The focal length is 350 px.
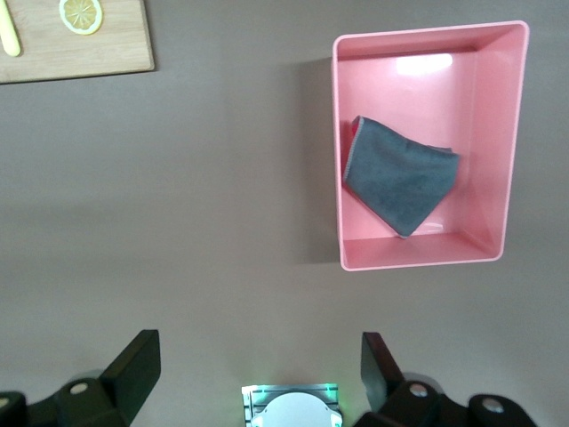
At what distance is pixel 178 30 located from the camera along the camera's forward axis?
50.9cm

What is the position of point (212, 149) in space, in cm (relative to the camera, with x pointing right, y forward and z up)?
(-12.2, 56.0, 10.6)

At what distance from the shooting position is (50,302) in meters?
0.642

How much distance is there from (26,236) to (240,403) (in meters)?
0.522

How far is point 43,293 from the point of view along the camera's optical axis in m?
0.636

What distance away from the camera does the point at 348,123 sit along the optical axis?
54.9cm

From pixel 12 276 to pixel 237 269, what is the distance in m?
0.415

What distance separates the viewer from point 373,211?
582mm

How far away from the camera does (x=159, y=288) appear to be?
63.3 centimetres

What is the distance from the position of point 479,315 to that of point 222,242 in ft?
1.642

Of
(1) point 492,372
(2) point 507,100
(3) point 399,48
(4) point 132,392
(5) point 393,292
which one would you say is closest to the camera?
(4) point 132,392

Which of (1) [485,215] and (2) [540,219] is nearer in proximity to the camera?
(1) [485,215]

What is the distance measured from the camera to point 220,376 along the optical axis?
0.693 metres

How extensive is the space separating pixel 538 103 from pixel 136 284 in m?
0.744

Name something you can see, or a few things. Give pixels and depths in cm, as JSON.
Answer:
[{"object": "bin", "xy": [427, 254], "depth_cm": 53.4}, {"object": "cloth", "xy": [395, 183], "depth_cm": 55.8}]

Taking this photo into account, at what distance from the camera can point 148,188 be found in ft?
1.897

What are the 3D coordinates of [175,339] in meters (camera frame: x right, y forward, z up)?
(-0.216, 0.666, -0.242)
